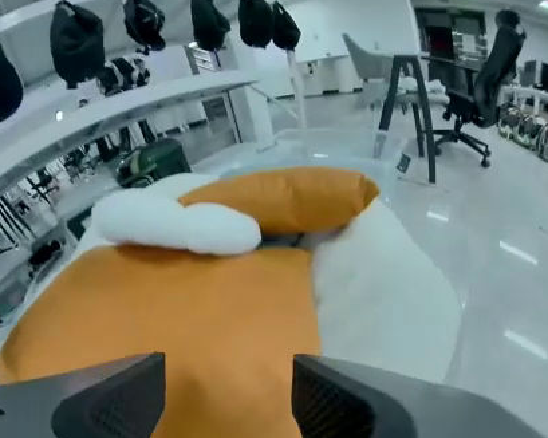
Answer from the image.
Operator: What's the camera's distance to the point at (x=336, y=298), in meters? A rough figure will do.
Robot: 0.29 m
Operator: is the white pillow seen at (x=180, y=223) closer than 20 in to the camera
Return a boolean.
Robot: True
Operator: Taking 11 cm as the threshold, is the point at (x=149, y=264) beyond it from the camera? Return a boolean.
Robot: True
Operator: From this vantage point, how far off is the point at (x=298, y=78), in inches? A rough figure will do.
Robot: 43 in
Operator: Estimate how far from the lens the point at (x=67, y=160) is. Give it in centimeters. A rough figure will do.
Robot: 293 cm
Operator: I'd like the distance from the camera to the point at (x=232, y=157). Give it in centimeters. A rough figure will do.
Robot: 126 cm
